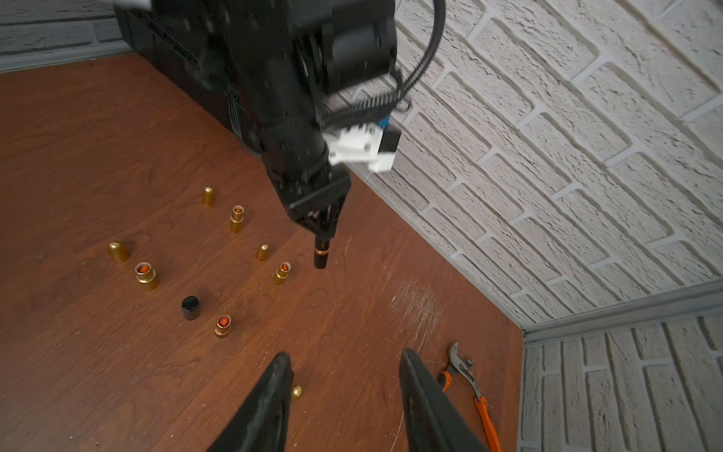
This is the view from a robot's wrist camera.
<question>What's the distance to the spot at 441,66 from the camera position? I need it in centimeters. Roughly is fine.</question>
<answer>The depth is 48cm.</answer>
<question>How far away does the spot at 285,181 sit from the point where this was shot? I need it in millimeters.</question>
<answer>About 222mm.</answer>
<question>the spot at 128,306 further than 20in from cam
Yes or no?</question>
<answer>No.</answer>
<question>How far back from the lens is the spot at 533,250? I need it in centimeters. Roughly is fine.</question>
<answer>Maybe 58cm.</answer>
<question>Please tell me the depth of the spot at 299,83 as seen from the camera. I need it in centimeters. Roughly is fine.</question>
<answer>Around 18cm.</answer>
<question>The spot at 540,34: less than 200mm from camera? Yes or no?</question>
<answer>No.</answer>
